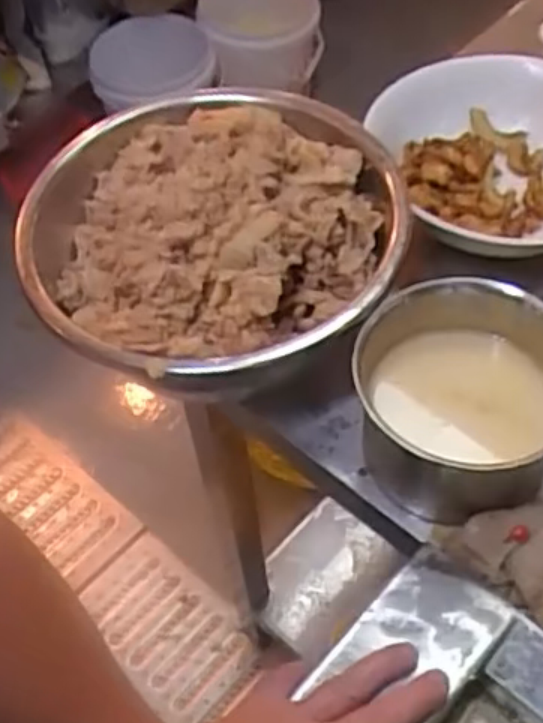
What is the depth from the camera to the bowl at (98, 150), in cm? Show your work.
Edges: (13, 236), (411, 236)
True size across the line of sight ≈ 27.6 cm
Size in pixels = 411 - 13 = 398 px
Focal length ≈ 860 px
Distance from the camera = focal length · true size / size in pixels = 860 · 27.6 / 398 = 59.6 cm
